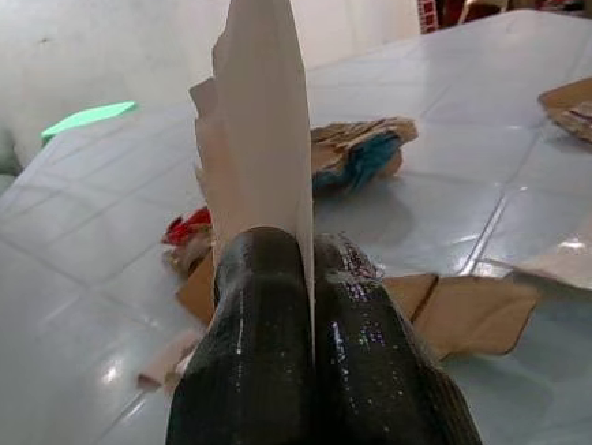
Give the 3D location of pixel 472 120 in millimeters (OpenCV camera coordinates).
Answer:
(156, -91, 503)

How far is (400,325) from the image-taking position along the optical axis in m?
0.07

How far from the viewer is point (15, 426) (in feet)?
0.86

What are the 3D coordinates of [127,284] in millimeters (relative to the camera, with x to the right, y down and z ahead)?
(-114, 42, 367)

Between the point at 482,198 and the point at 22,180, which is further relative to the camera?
the point at 22,180

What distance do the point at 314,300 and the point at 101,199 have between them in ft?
1.63

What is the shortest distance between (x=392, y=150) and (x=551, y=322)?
0.537 feet

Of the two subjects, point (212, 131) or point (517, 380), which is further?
point (517, 380)

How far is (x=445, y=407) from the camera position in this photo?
63 mm

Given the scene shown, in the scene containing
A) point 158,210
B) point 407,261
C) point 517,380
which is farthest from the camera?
point 158,210

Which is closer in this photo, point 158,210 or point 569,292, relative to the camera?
point 569,292

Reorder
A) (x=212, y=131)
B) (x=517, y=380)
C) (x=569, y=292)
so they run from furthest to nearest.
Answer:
(x=569, y=292) > (x=517, y=380) > (x=212, y=131)

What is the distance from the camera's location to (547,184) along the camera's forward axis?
37.3cm

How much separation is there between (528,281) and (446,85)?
0.39m

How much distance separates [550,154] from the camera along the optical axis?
412 mm

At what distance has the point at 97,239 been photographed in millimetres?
446

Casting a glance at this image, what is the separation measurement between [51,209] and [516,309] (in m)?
0.45

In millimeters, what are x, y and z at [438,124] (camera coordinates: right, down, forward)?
(129, -89, 514)

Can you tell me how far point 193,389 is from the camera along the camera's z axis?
63 millimetres

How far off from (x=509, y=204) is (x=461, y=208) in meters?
0.03

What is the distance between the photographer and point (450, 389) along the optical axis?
0.07 m

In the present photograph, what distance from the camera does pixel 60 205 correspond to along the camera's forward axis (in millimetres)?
544

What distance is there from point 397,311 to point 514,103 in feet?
1.65
